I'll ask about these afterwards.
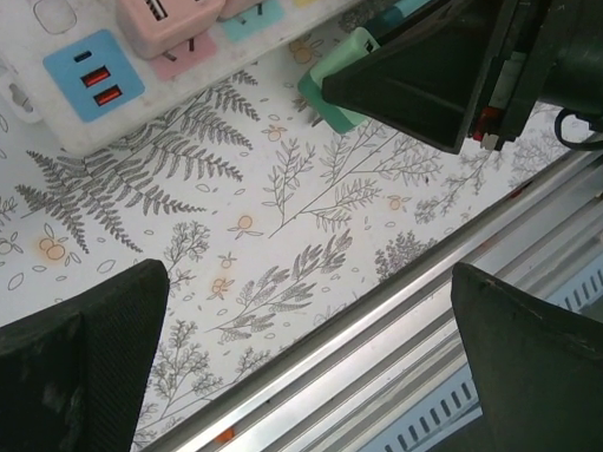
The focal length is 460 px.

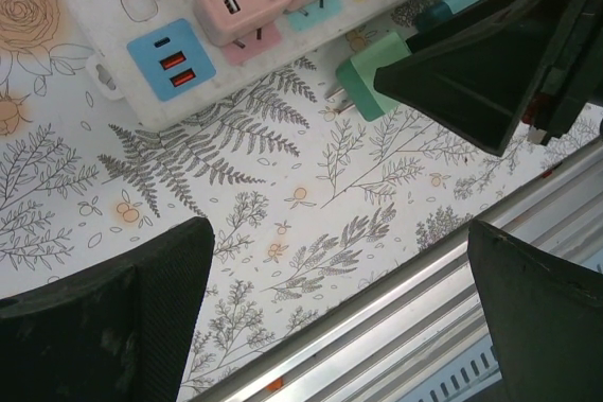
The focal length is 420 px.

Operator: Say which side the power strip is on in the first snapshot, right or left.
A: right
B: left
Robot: B
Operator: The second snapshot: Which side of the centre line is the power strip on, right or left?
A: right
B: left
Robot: B
